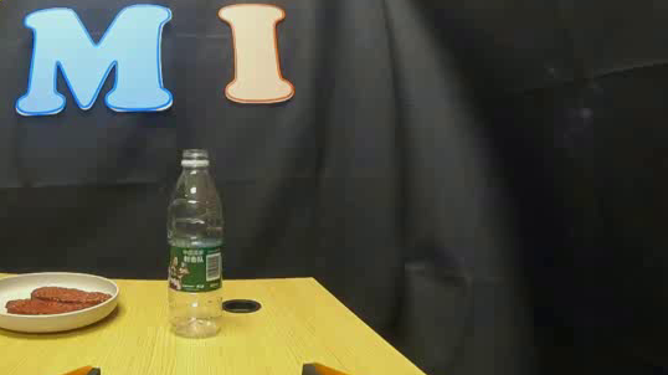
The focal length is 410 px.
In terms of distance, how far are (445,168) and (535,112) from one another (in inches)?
9.62

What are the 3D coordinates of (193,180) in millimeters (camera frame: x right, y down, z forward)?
(-148, -9, 413)

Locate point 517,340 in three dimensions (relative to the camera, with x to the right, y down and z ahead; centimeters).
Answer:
(40.0, 33.2, 71.9)

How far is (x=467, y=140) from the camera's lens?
84.3cm

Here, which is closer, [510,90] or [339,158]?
[510,90]

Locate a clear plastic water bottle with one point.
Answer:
(195, 247)

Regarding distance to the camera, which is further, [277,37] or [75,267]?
[277,37]

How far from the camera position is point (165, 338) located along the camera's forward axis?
14.77 inches

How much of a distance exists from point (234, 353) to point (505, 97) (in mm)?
720

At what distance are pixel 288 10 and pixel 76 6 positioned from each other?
51.4 centimetres

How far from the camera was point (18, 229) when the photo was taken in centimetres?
67.2

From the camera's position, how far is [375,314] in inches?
35.56

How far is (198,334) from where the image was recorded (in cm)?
38.8

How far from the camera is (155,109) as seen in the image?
2.621 feet

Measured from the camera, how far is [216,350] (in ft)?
1.182

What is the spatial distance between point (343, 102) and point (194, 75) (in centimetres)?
34.5

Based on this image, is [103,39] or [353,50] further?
[353,50]

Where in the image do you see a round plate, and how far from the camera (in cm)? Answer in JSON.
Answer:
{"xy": [45, 303], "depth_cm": 38.7}

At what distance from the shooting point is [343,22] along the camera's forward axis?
94.2cm
